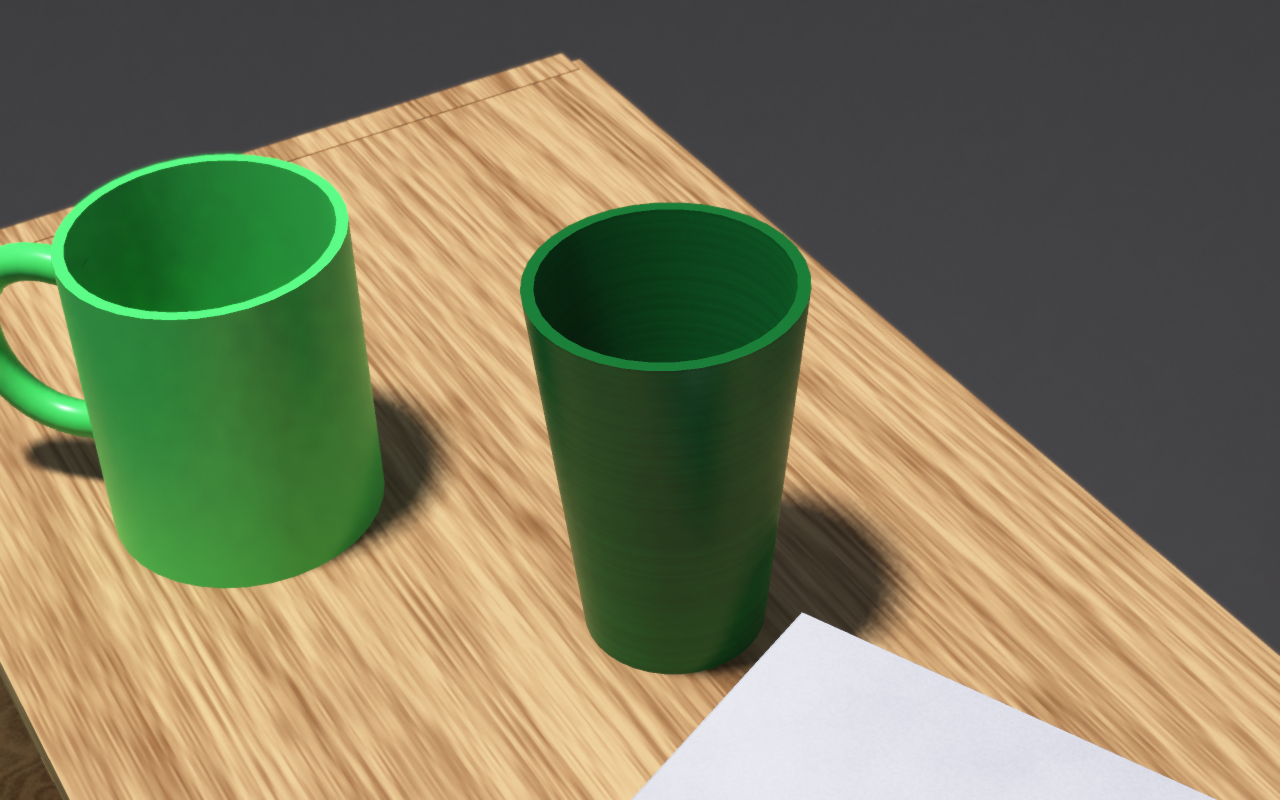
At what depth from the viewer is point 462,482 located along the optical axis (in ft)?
1.935

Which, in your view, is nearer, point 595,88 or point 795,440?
point 795,440

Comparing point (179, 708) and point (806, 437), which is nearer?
point (179, 708)

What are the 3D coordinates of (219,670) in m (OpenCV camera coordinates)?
(-0.103, 0.067, 0.537)

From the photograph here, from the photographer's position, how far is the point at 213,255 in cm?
57.9

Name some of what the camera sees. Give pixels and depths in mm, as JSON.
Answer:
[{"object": "mug", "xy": [217, 394], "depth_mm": 521}]

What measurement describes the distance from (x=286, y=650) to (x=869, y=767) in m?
0.175

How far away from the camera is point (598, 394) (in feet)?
1.543

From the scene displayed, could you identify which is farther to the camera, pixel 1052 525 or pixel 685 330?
pixel 1052 525

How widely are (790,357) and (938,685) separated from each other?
8.1 centimetres

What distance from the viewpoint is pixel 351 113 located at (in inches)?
128.45

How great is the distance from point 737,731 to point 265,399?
157 mm

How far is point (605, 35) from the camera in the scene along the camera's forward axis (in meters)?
3.426

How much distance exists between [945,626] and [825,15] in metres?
2.997

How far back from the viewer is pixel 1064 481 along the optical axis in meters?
0.582

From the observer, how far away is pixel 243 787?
1.661 feet

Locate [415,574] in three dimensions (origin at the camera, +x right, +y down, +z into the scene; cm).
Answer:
(-5.8, 4.5, 56.2)

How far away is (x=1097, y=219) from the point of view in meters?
2.980
